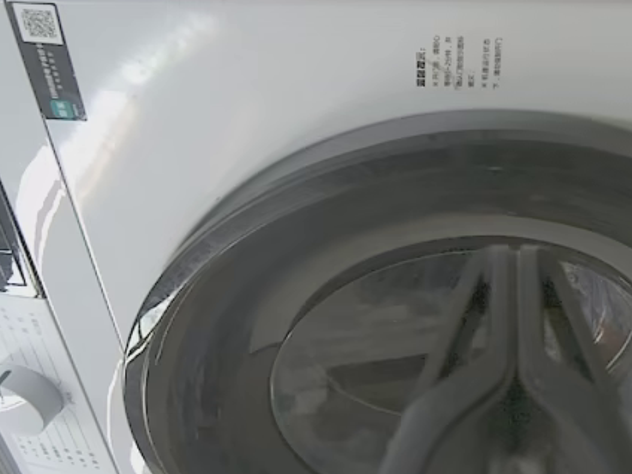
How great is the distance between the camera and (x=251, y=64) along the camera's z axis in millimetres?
406

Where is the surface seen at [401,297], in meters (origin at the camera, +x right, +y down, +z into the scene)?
(0.059, 0.043, 0.520)

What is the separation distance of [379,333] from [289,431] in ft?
0.356

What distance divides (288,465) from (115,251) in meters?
0.221

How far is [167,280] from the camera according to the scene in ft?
1.475

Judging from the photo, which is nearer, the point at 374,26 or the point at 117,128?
the point at 374,26

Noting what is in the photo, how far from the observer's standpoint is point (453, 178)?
1.275 feet

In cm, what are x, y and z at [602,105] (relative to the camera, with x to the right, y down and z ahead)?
(15.8, -7.4, 38.7)

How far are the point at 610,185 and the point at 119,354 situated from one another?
0.352m

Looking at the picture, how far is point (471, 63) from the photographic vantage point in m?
0.386

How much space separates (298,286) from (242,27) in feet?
0.542

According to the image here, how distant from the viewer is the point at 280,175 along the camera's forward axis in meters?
0.419

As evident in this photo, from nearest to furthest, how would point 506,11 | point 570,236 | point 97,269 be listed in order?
point 506,11, point 570,236, point 97,269

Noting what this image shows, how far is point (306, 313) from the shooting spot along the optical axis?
504 millimetres

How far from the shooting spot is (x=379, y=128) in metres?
0.409

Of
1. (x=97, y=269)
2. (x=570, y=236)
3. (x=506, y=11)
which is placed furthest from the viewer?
(x=97, y=269)

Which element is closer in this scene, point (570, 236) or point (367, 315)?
point (570, 236)

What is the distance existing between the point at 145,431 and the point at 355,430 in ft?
0.541

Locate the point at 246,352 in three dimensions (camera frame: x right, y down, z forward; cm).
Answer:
(-4.4, 7.6, 50.8)

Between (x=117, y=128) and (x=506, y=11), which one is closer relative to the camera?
(x=506, y=11)

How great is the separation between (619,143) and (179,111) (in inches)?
9.49

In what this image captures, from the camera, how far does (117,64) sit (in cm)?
41.5

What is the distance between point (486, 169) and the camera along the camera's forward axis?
38.4cm
